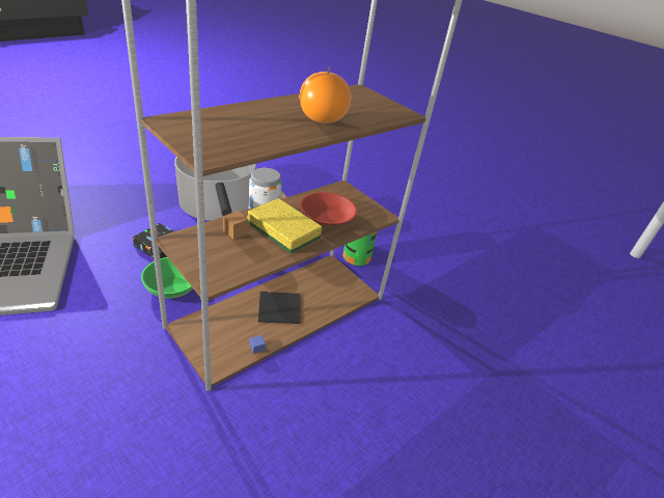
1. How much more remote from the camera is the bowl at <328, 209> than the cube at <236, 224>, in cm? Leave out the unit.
12.1
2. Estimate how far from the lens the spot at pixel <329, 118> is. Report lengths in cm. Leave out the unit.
68.5
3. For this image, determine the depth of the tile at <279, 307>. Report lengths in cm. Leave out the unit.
96.1
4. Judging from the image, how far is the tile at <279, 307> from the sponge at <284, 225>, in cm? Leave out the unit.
22.9
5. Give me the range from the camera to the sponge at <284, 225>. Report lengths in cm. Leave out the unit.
79.9
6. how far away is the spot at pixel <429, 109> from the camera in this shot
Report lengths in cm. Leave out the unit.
77.6
